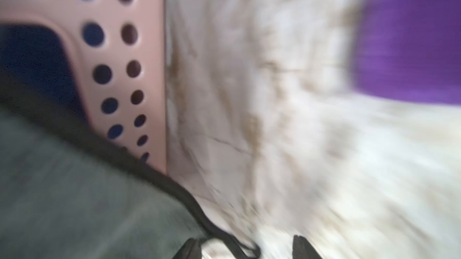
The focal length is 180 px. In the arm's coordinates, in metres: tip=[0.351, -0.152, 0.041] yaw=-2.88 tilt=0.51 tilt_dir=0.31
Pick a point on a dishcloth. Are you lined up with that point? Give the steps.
Dishcloth: at (433, 46)
Where the gripper would land: (268, 208)
Error right in the picture: about 0.050 m
Error up in the picture: about 0.089 m
Picture right, in the arm's axes = (cos(yaw), sin(yaw)) = (cos(-2.88), sin(-2.88)) = (-0.966, -0.259)
Picture up, in the arm's axes = (-sin(yaw), cos(yaw)) = (0.259, -0.966)
Move = error right * picture right + error up * picture up = 0.050 * (-0.966, -0.259) + 0.089 * (0.259, -0.966) = (-0.025, -0.099) m
Target = tip + move = (0.351, -0.152) + (-0.025, -0.099) = (0.326, -0.251) m
Distance to move = sqrt((-0.025)^2 + (-0.099)^2) = 0.102 m
Lined up (within 0.02 m)? 0.102 >= 0.02, so no
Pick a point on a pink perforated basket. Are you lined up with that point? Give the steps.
Pink perforated basket: at (152, 65)
Where the gripper would land: (268, 208)
Error right in the picture: about -0.060 m
Error up in the picture: about 0.081 m
Picture right, in the arm's axes = (cos(yaw), sin(yaw)) = (cos(-2.88), sin(-2.88)) = (-0.966, -0.259)
Picture up, in the arm's axes = (-sin(yaw), cos(yaw)) = (0.259, -0.966)
Move = error right * picture right + error up * picture up = -0.060 * (-0.966, -0.259) + 0.081 * (0.259, -0.966) = (0.079, -0.063) m
Target = tip + move = (0.351, -0.152) + (0.079, -0.063) = (0.430, -0.215) m
Distance to move = sqrt(0.079^2 + (-0.063)^2) = 0.101 m
Lined up (within 0.02 m)? 0.101 >= 0.02, so no
